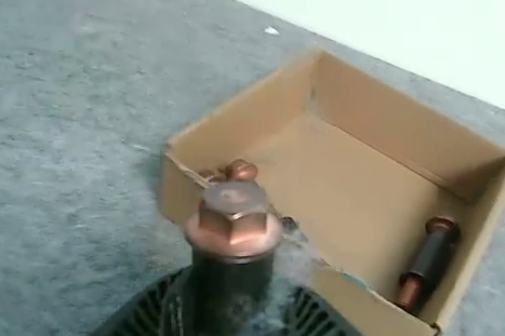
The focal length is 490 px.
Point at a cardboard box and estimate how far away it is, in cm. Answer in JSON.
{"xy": [357, 160], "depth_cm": 34.0}
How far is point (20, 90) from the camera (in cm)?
32.3
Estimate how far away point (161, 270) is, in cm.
24.8
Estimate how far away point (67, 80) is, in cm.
34.0
